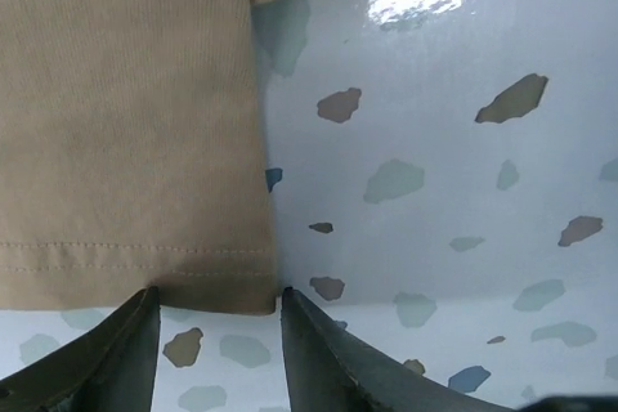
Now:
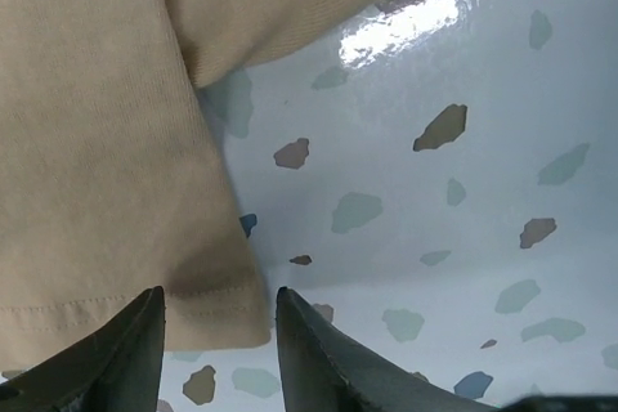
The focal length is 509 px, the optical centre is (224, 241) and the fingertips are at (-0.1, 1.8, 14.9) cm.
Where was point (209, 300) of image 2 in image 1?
[215, 260]
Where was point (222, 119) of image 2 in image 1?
[266, 50]
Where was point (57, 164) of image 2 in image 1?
[64, 76]
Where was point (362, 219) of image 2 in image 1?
[399, 191]
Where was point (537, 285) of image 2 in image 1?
[563, 285]
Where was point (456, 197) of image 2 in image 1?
[507, 181]
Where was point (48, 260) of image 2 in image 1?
[34, 192]
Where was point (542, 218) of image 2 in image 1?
[590, 216]
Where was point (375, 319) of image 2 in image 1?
[386, 301]
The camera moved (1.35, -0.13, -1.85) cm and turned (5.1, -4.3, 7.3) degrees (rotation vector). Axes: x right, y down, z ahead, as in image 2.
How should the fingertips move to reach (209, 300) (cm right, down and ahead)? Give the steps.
Same point in image 1: (215, 260)
Lens distortion: small
Without the rotation = (215, 260) rotated by (-5.1, 4.3, -7.3) degrees = (259, 304)
Shift in x = 259 − 209 = 50 px
Pixels from centre = 259 − 224 = 35 px
Depth = (focal length × move right − pixels from centre × move ahead) ÷ shift = (509 × 1.35 − 35 × (-1.85)) ÷ 50 = (687.15 − (-64.75)) ÷ 50 = 751.9 ÷ 50 = 15.0 cm
Right of the camera = (x − centre x) × depth ÷ focal length = (209 − 224) × 15.0 ÷ 509 = -0.4 cm
Down from the camera = (y − centre y) × depth ÷ focal length = (300 − 241) × 15.0 ÷ 509 = 1.7 cm
From the fingertips = (right, down, depth) − fingertips = (-0.4, 1.7, 15.0) − (-0.1, 1.8, 14.9) = (-0.3, -0.1, 0.1) cm
Is that point where the fingertips would close? yes
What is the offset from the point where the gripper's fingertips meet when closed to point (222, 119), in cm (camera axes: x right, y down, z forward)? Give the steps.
Same point in image 1: (266, 50)
Lens distortion: small
Without the rotation = (266, 50) rotated by (-5.1, 4.3, -7.3) degrees = (282, 93)
Shift in x = 282 − 222 = 60 px
Pixels from centre = 282 − 224 = 58 px
Depth = (focal length × move right − pixels from centre × move ahead) ÷ shift = (509 × 1.35 − 58 × (-1.85)) ÷ 60 = (687.15 − (-107.3)) ÷ 60 = 794.45 ÷ 60 = 13.2 cm
Right of the camera = (x − centre x) × depth ÷ focal length = (222 − 224) × 13.2 ÷ 509 = -0.1 cm
Down from the camera = (y − centre y) × depth ÷ focal length = (119 − 241) × 13.2 ÷ 509 = -3.2 cm
From the fingertips = (right, down, depth) − fingertips = (-0.1, -3.2, 13.2) − (-0.1, 1.8, 14.9) = (0.0, -5.0, -1.7) cm
Is that point where the fingertips would close? no
